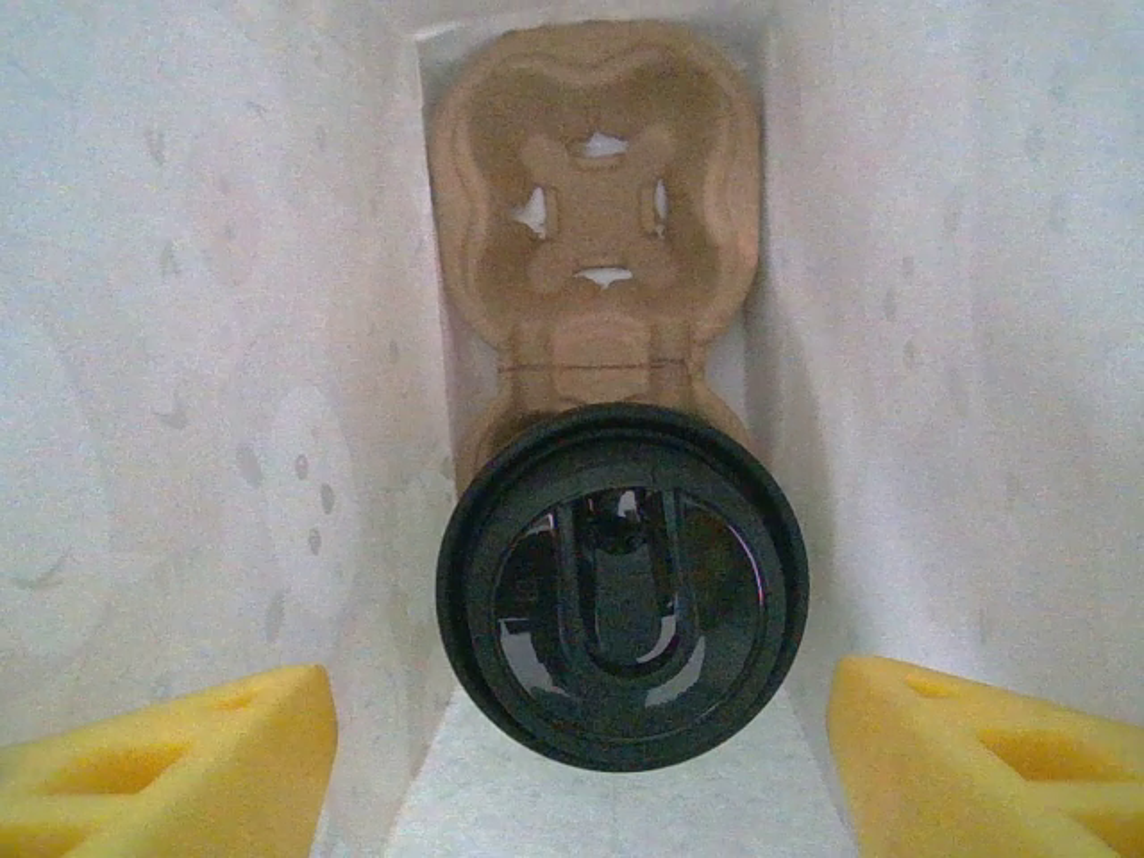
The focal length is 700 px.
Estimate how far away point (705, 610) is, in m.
0.152
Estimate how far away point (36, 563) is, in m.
0.083
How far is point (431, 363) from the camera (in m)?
0.225
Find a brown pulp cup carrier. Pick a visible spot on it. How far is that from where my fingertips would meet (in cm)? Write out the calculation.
Where the fingertips would meet: pixel (582, 694), depth ≈ 9.3 cm
Brown pulp cup carrier: pixel (594, 151), depth ≈ 25.9 cm
Forward = object depth − fingertip depth = 25.9 − 9.3 = 16.6 cm
Right of the fingertips ≈ 0.6 cm
Down from the fingertips ≈ -13.9 cm
Total distance = √(forward² + right² + down²) = √(16.6² + 0.6² + (-13.9)²) = 21.7 cm
